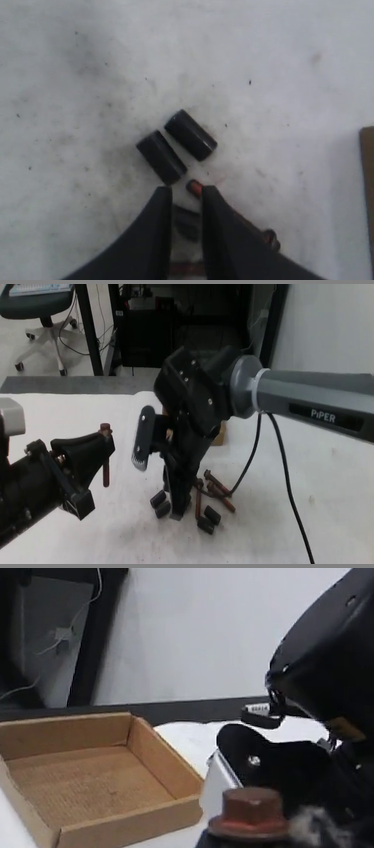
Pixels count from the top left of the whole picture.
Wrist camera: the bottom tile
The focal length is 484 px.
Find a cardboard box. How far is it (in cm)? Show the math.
Location: (92, 780)
Opposite edges: (9, 800), (173, 749)
Size in pixels = sqrt((173 - 9)^2 + (800 - 749)^2) = 172 px
True size: about 16.6 cm
Depth = focal length * true size / size in pixels = 484 * 16.6 / 172 = 46.7 cm
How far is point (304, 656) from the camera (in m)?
0.199
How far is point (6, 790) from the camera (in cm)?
42.5
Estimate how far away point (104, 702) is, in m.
1.594
